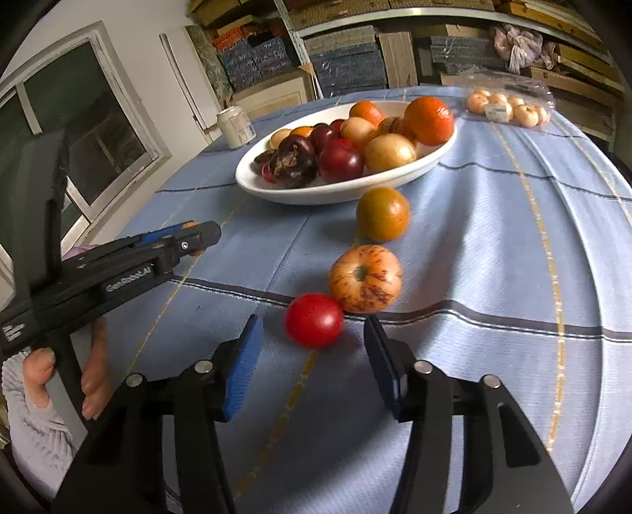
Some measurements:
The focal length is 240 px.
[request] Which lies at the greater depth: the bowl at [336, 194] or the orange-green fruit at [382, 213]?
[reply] Farther: the bowl
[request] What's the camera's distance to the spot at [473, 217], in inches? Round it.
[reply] It's roughly 6 in from the lens.
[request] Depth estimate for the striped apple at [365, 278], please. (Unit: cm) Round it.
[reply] It's 12 cm away.
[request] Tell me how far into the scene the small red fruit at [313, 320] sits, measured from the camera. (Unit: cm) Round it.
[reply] Its depth is about 12 cm.
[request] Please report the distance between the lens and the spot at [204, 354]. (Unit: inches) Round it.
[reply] That's 6 in.
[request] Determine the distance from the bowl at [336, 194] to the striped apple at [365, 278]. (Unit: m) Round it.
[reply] The distance is about 0.08 m.
